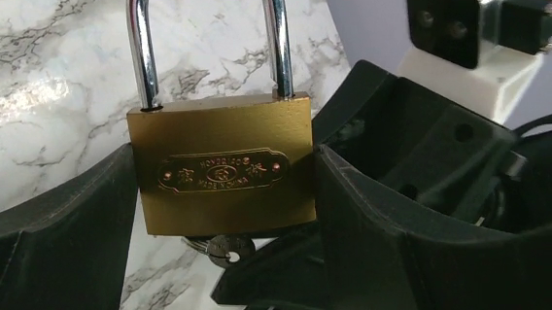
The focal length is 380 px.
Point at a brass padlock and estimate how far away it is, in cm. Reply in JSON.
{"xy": [224, 162], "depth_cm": 13.7}
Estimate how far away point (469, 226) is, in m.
0.071
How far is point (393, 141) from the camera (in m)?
0.183
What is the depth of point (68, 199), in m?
0.092
